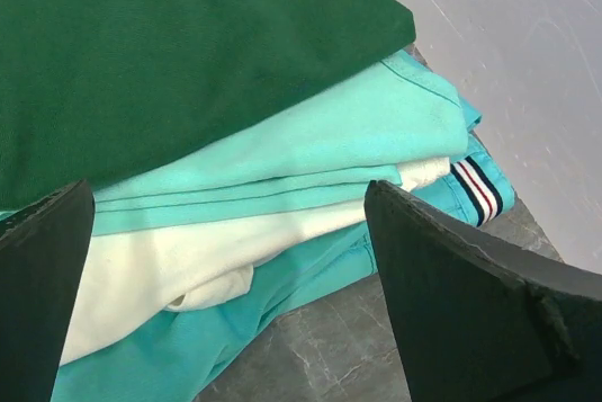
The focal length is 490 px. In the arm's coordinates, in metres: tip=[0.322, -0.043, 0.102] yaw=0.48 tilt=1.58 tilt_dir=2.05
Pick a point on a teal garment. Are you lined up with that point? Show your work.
Teal garment: pixel (296, 163)
Going straight down, the gripper lands at: (200, 264)
Offset right in the image ≈ 0.036 m
Offset up in the image ≈ 0.042 m
Image right, in the arm's axes = (cos(yaw), sin(yaw)) = (cos(0.48), sin(0.48)) = (0.887, 0.462)
Image up, in the arm's axes = (-sin(yaw), cos(yaw)) = (-0.462, 0.887)
Move = offset right × image right + offset up × image up = 0.036 × (0.887, 0.462) + 0.042 × (-0.462, 0.887) = (0.013, 0.054) m
Goal = tip + move = (0.322, -0.043) + (0.013, 0.054) = (0.335, 0.011) m
Distance to move = √(0.013² + 0.054²) = 0.056 m
Lined up (within 0.02 m)? 0.056 ≥ 0.02, so no
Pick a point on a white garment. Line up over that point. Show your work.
White garment: pixel (177, 268)
Going straight down, the gripper lands at: (200, 264)
Offset right in the image ≈ -0.009 m
Offset up in the image ≈ -0.002 m
Image right, in the arm's axes = (cos(yaw), sin(yaw)) = (cos(0.48), sin(0.48)) = (0.887, 0.462)
Image up, in the arm's axes = (-sin(yaw), cos(yaw)) = (-0.462, 0.887)
Move = offset right × image right + offset up × image up = -0.009 × (0.887, 0.462) + (-0.002) × (-0.462, 0.887) = (-0.007, -0.006) m
Goal = tip + move = (0.322, -0.043) + (-0.007, -0.006) = (0.315, -0.049) m
Distance to move = √((-0.007)² + (-0.006)²) = 0.009 m
Lined up before the move (within 0.02 m)? 0.009 < 0.02, so yes
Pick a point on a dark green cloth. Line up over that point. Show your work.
Dark green cloth: pixel (81, 30)
Going straight down, the gripper lands at: (200, 264)
Offset right in the image ≈ -0.061 m
Offset up in the image ≈ 0.086 m
Image right, in the arm's axes = (cos(yaw), sin(yaw)) = (cos(0.48), sin(0.48)) = (0.887, 0.462)
Image up, in the arm's axes = (-sin(yaw), cos(yaw)) = (-0.462, 0.887)
Move = offset right × image right + offset up × image up = -0.061 × (0.887, 0.462) + 0.086 × (-0.462, 0.887) = (-0.094, 0.048) m
Goal = tip + move = (0.322, -0.043) + (-0.094, 0.048) = (0.228, 0.005) m
Distance to move = √((-0.094)² + 0.048²) = 0.106 m
Lined up before the move (within 0.02 m)? 0.106 ≥ 0.02, so no
